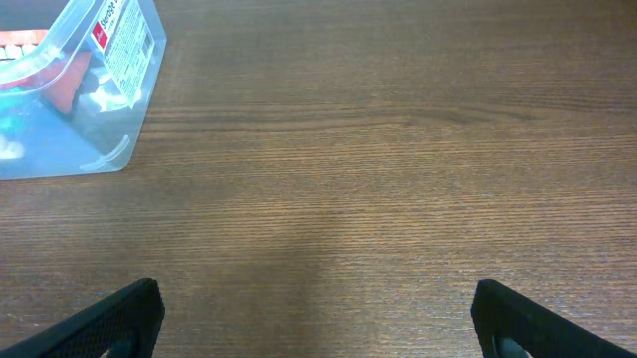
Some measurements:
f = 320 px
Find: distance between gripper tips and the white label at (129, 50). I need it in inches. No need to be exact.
9 inches
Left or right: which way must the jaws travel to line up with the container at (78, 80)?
left
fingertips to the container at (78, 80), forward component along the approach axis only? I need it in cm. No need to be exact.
12 centimetres
